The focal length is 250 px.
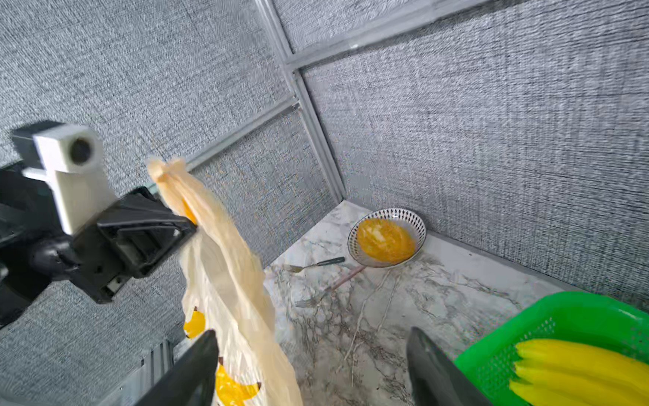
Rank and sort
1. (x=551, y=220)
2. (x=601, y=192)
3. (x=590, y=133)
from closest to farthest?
(x=590, y=133) → (x=601, y=192) → (x=551, y=220)

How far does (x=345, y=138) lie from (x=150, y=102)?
54.0cm

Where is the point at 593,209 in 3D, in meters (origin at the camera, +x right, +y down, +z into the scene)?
(0.396, 0.009, 0.386)

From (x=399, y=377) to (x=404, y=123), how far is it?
18.94 inches

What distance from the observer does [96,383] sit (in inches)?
26.03

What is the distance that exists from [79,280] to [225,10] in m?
0.713

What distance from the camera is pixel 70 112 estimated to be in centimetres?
52.5

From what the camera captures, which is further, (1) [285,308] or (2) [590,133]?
(1) [285,308]

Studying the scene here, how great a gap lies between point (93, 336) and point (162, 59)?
701 millimetres

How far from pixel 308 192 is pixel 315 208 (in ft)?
0.224

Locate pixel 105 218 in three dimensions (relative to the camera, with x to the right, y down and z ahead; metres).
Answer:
(-0.195, 0.012, 0.212)

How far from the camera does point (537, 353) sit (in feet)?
1.101

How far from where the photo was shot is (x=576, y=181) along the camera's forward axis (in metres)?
0.383

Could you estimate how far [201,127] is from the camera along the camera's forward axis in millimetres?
684

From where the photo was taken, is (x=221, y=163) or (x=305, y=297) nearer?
(x=305, y=297)

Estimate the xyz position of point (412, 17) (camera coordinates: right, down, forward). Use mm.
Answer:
(132, -261, 382)

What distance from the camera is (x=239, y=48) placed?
0.697m

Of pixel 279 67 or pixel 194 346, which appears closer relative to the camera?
pixel 194 346

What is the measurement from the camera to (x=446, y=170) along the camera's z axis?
21.95 inches

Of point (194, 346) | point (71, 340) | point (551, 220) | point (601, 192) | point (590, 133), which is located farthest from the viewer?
point (71, 340)

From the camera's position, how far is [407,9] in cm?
38.2

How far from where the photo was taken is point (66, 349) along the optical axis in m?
0.606

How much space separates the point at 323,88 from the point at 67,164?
2.144 ft
